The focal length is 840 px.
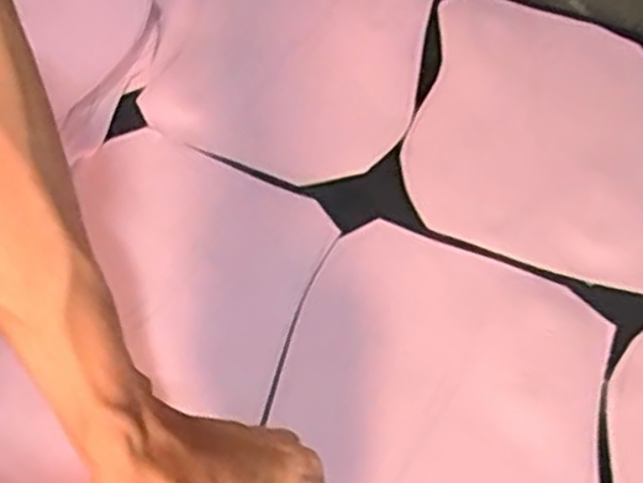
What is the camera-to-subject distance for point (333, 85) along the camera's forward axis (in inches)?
25.90

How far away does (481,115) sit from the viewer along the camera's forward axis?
664 millimetres

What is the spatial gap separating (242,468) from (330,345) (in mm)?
156

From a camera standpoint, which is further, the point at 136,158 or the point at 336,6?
the point at 336,6

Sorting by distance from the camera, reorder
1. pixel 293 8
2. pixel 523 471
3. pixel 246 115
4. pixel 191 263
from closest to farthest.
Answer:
pixel 523 471
pixel 191 263
pixel 246 115
pixel 293 8

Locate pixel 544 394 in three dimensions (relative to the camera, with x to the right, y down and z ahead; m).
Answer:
(0.127, 0.087, 0.503)

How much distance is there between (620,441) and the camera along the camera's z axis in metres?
0.511

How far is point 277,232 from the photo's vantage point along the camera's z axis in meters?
0.575

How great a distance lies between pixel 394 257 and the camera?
22.20 inches

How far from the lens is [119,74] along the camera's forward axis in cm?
62.4

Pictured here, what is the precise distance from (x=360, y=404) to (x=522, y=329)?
0.111 metres

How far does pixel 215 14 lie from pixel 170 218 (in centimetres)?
21.1

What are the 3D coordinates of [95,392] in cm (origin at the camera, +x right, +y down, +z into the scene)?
(-9.6, 6.4, 35.5)

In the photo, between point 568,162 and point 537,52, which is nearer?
point 568,162

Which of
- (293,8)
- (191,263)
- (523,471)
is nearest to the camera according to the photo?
(523,471)

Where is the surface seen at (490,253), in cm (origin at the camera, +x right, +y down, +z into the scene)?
(11.2, 0.8, 57.9)

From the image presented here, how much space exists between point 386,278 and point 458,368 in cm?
7.5

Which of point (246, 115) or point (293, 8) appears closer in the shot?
point (246, 115)

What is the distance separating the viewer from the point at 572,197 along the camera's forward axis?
2.019ft

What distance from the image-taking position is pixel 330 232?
1.892 ft

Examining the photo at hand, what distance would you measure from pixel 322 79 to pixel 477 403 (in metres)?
0.284

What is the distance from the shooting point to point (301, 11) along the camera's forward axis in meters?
0.712
